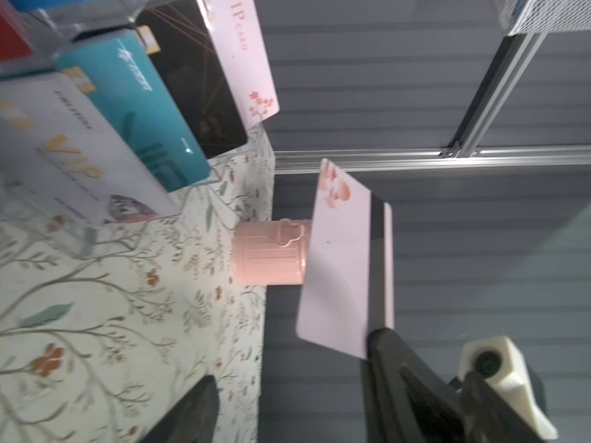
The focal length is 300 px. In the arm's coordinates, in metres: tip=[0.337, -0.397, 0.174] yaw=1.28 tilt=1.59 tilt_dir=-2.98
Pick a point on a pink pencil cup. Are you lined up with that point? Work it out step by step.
Pink pencil cup: pixel (269, 253)
Going straight down, the gripper lands: left of the picture
Gap right in the picture ≈ -0.007 m (measured parallel to the ground, though from here the point appears right of the landing spot)
Gap up in the picture ≈ 0.319 m
Picture right, in the arm's axes = (cos(yaw), sin(yaw)) = (cos(1.28), sin(1.28)) = (0.287, 0.958)
Picture up, in the arm's axes = (-sin(yaw), cos(yaw)) = (-0.958, 0.287)
Move = gap right * picture right + gap up * picture up = -0.007 * (0.287, 0.958) + 0.319 * (-0.958, 0.287) = (-0.308, 0.085) m
Target = tip + move = (0.337, -0.397) + (-0.308, 0.085) = (0.029, -0.312) m
Length of the move = sqrt((-0.308)^2 + 0.085^2) = 0.320 m
Lined up (within 0.02 m)? 0.320 >= 0.02, so no
